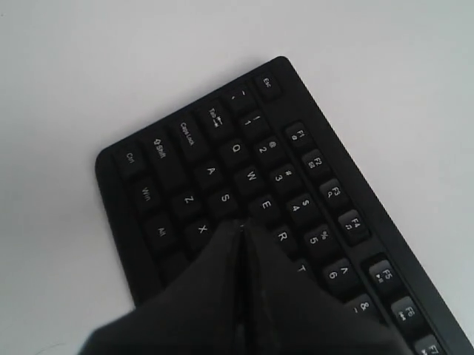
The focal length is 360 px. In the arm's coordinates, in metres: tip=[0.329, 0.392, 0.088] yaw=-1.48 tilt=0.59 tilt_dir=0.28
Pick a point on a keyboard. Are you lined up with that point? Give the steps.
Keyboard: at (252, 149)
Spot straight below the gripper: (256, 256)
Offset right in the image ≈ -0.002 m
Offset up in the image ≈ 0.060 m
Image right, in the arm's axes = (cos(yaw), sin(yaw)) = (cos(-1.48), sin(-1.48)) = (0.091, -0.996)
Image up, in the arm's axes = (-sin(yaw), cos(yaw)) = (0.996, 0.091)
Move = offset right × image right + offset up × image up = -0.002 × (0.091, -0.996) + 0.060 × (0.996, 0.091) = (0.060, 0.007) m
Target = tip + move = (0.329, 0.392) + (0.060, 0.007) = (0.389, 0.399) m
Length of the move = √(0.060² + 0.007²) = 0.060 m
Lined up (within 0.02 m)? 0.060 ≥ 0.02, so no
